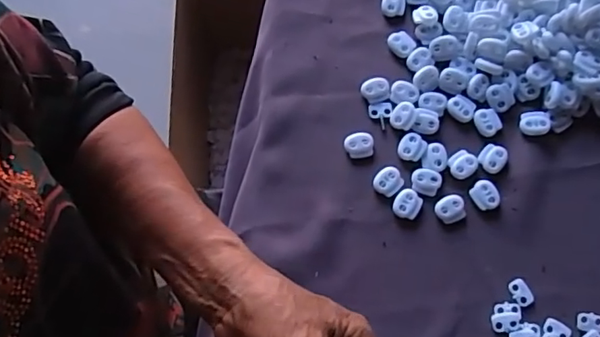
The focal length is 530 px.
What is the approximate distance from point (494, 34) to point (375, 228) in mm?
182

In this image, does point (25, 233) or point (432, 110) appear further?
point (432, 110)

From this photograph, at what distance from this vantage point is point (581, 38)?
1.344 feet

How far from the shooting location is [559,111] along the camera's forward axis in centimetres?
41.0

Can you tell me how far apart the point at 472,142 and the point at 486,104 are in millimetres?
33

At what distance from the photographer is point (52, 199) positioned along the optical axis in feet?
0.84

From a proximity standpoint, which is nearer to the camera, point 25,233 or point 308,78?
point 25,233

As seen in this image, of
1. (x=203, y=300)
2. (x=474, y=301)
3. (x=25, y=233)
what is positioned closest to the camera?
(x=25, y=233)

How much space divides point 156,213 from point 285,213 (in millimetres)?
106

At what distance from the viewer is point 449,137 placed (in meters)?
0.41

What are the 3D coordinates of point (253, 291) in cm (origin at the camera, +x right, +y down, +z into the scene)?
(-2.5, 6.6, 28.4)

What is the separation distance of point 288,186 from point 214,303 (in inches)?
5.02

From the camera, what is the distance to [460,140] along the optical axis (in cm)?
40.9

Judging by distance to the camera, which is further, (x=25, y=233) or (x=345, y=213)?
(x=345, y=213)

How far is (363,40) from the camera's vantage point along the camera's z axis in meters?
0.44

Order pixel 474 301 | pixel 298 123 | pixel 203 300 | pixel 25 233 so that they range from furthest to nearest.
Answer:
1. pixel 298 123
2. pixel 474 301
3. pixel 203 300
4. pixel 25 233

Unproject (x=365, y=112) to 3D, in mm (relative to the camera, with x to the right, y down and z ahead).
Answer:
(52, -44, 418)

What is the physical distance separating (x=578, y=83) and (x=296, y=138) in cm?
22.0

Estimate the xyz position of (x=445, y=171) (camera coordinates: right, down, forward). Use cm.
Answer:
(11.0, 0.2, 40.1)

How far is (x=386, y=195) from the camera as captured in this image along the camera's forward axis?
396 millimetres

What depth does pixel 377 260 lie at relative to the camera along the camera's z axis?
0.39 m

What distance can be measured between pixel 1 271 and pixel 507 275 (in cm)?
32.0

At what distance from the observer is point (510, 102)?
0.41 metres
